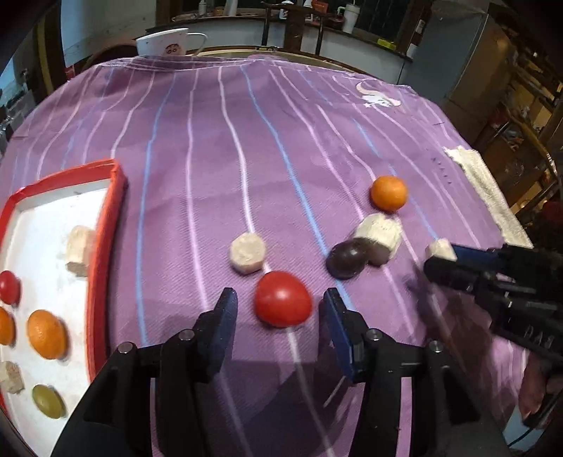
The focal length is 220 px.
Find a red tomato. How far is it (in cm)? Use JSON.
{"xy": [282, 300], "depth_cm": 10.5}
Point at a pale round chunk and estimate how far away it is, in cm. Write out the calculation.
Location: (247, 252)
Opposite edges: (247, 232), (247, 274)
Size in pixels = 274 - 232 = 42 px
Real size ≈ 2.5 cm
Distance = focal length × real size / size in pixels = 220 × 2.5 / 42 = 13.1 cm
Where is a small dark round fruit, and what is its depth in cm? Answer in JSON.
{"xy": [347, 259], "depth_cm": 13.0}
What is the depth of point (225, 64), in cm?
31.4
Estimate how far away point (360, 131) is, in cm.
24.7
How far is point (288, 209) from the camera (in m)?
0.164
